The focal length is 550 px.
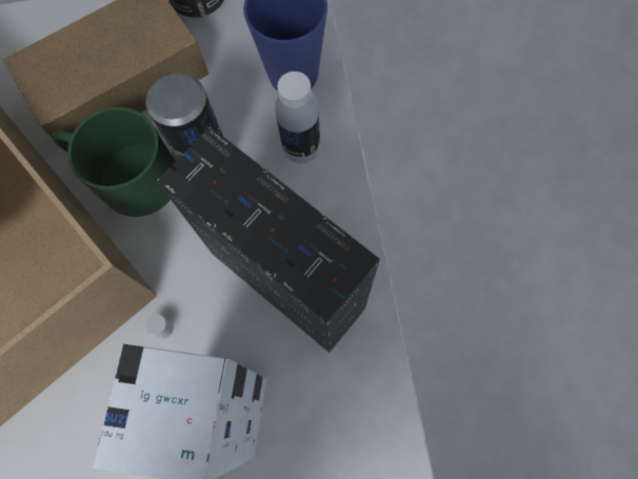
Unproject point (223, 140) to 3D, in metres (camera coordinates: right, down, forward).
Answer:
(-0.070, -0.072, 0.404)

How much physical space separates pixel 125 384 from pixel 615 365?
56.06 inches

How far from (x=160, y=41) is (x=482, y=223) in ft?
3.809

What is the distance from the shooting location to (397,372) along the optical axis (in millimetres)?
536

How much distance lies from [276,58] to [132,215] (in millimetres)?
224

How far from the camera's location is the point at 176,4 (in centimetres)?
64.9

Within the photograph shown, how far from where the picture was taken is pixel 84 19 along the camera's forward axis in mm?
598

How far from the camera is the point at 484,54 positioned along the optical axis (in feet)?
5.632

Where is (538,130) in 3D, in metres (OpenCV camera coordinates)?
(0.654, -0.326, 1.632)

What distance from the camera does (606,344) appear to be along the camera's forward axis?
4.713 feet

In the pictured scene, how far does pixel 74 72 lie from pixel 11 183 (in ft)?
0.467

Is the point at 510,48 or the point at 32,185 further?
the point at 510,48

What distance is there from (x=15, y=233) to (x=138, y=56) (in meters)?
0.229

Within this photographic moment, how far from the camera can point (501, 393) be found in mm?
1407

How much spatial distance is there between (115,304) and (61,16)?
0.392 meters

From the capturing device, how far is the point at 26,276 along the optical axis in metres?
0.572

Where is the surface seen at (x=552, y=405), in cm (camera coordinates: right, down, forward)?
(59.6, 42.5, 139.4)

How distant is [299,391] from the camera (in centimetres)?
53.3

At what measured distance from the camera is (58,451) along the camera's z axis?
1.712 ft
